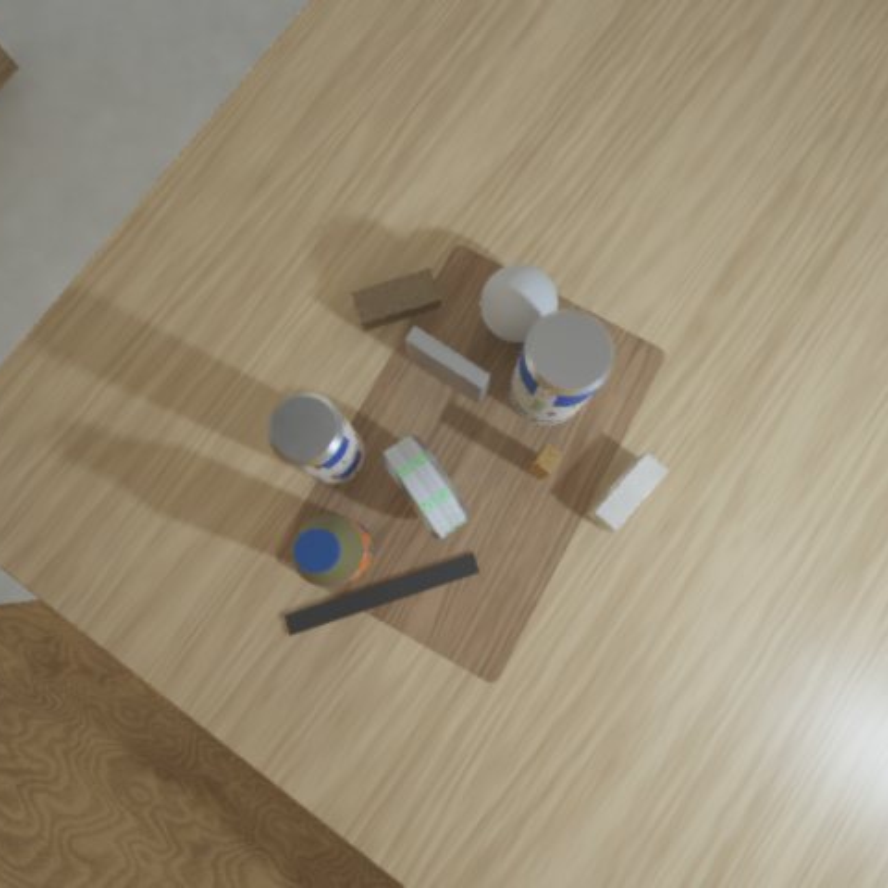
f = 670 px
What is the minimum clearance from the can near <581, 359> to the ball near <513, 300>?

0.8 cm

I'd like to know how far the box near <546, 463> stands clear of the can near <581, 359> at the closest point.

2.5 cm

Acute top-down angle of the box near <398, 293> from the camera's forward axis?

74°

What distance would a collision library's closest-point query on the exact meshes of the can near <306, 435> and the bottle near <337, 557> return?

3.1 cm

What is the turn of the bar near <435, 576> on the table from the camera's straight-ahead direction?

74°

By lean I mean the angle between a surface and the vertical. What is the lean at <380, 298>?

90°

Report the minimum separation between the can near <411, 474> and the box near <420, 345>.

5.9 cm

